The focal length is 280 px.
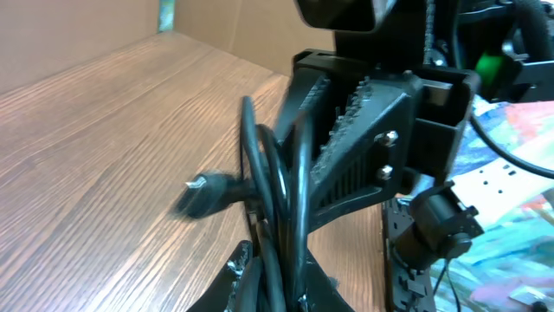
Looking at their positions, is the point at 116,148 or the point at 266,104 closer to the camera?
the point at 116,148

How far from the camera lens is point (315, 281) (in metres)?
0.07

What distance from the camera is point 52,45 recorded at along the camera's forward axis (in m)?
0.56

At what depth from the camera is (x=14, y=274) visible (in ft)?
1.03

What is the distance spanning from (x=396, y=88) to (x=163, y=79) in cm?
68.7

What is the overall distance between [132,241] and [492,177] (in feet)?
1.60

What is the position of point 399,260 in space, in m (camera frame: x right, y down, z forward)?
(0.197, 0.168, 0.453)

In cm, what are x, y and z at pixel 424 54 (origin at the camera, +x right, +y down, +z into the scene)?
(7.3, -5.1, 13.8)

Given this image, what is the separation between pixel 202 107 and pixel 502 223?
3.865ft

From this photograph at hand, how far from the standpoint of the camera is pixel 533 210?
1006 mm

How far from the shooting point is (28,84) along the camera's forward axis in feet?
1.77

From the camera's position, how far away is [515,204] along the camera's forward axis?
35.8 cm

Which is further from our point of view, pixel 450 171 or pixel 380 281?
pixel 380 281

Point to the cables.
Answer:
[268,187]

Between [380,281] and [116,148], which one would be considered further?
[116,148]

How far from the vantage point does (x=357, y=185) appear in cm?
13.6

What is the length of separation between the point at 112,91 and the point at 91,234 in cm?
35.4

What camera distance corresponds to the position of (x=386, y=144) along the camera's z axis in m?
0.13
